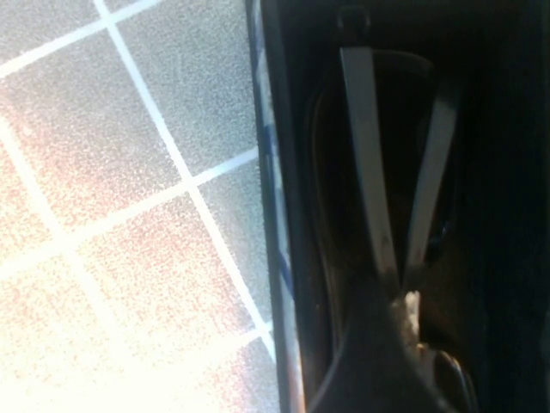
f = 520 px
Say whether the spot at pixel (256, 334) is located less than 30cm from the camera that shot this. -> Yes
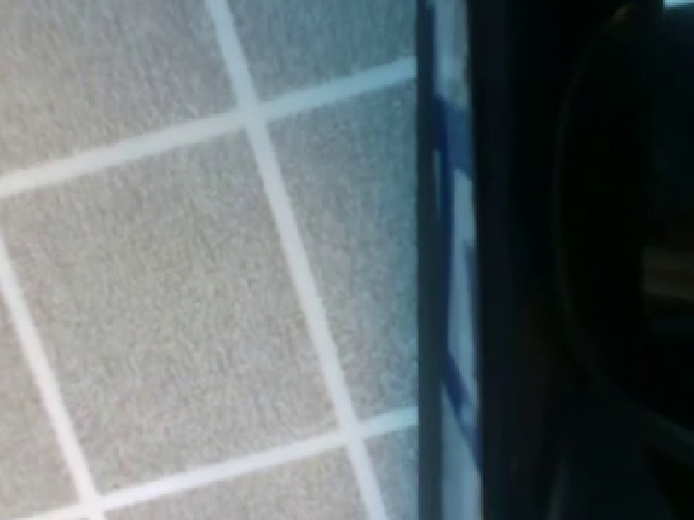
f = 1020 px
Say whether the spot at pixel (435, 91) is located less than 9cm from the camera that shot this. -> No
